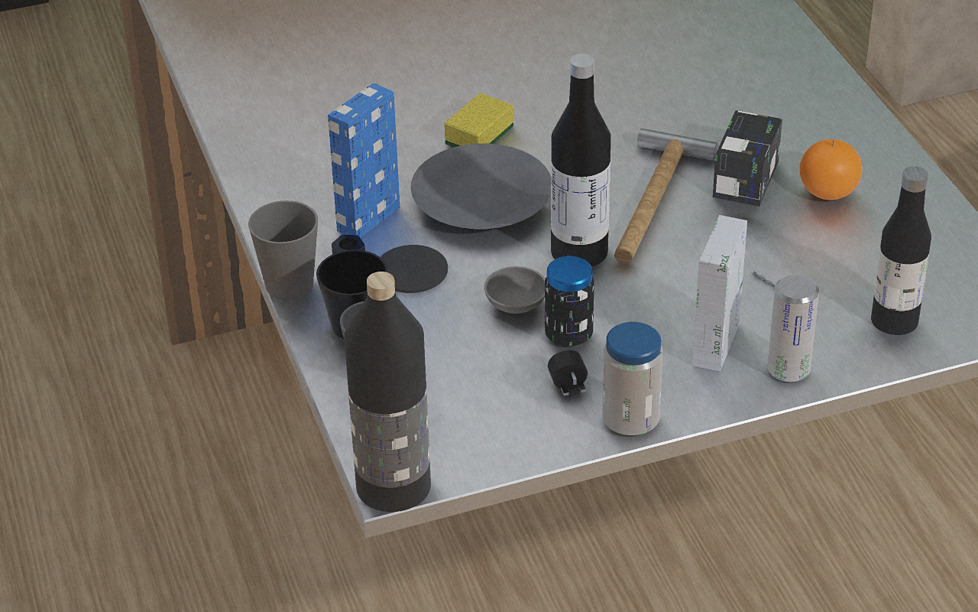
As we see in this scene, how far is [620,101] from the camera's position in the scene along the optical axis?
307.5 cm

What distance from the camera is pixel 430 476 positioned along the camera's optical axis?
8.123 feet

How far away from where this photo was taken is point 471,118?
2.98 m

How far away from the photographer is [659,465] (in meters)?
3.73

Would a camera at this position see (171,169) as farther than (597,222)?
Yes

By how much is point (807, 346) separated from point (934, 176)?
477 millimetres

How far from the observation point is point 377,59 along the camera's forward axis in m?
3.17

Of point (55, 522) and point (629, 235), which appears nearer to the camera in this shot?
point (629, 235)

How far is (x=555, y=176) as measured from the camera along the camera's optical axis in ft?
8.89

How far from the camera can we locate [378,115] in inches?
108.65

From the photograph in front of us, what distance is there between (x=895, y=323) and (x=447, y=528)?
1177mm

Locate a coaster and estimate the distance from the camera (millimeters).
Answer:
(416,268), 2783 millimeters

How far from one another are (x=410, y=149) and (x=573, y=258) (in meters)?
0.45

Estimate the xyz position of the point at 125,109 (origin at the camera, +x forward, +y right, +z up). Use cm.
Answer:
(459.1, -78.8, 42.7)

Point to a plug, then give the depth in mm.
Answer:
(568, 371), 2582 mm

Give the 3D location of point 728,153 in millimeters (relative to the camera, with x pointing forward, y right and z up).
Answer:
(2850, 323, 205)

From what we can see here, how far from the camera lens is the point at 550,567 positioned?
3.55 meters

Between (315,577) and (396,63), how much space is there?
35.89 inches
